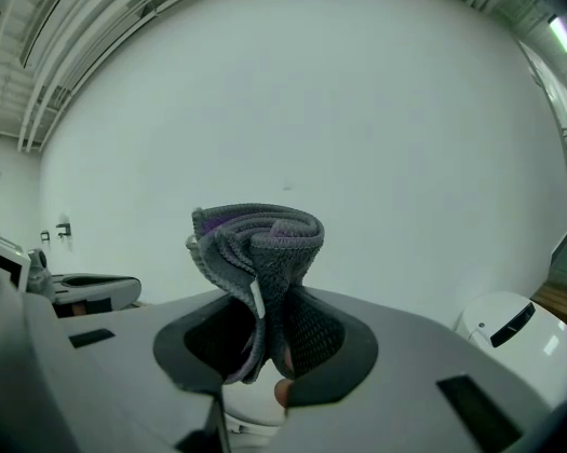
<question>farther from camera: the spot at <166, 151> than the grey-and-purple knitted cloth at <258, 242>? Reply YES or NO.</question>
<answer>YES</answer>
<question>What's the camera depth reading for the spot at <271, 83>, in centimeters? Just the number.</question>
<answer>43</answer>
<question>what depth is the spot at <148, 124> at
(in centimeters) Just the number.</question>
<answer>49</answer>
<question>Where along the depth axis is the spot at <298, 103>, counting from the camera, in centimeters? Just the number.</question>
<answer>43</answer>
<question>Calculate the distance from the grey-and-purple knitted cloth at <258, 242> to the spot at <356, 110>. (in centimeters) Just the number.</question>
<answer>55</answer>
